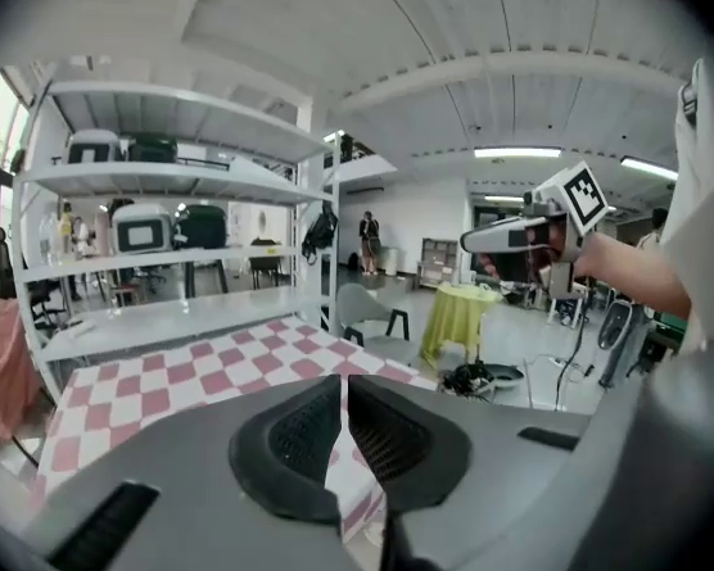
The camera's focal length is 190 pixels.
**Question:** The white shelf rack @ x=188, y=184 is how far from the camera?
**Answer:** The camera is separated from the white shelf rack @ x=188, y=184 by 87 cm.

**Question:** Does the camera see the spot at pixel x=388, y=184 at a greater distance than the cloth @ x=174, y=376? Yes or no?
**Answer:** Yes.

**Question:** Estimate the distance that separates the cloth @ x=174, y=376 and the white shelf rack @ x=188, y=184.
**Answer:** In the real scene, the cloth @ x=174, y=376 and the white shelf rack @ x=188, y=184 are separated by 119 cm, point to point.

**Question:** What distance separates the spot at pixel x=407, y=270 from the spot at pixel x=442, y=371?
**Answer:** A straight line from the spot at pixel x=407, y=270 to the spot at pixel x=442, y=371 would be 374 cm long.

**Question:** Need the closer of the spot at pixel x=265, y=232 and the spot at pixel x=351, y=254 to the camera.
**Answer:** Of the spot at pixel x=265, y=232 and the spot at pixel x=351, y=254, nearest the camera position is the spot at pixel x=265, y=232.

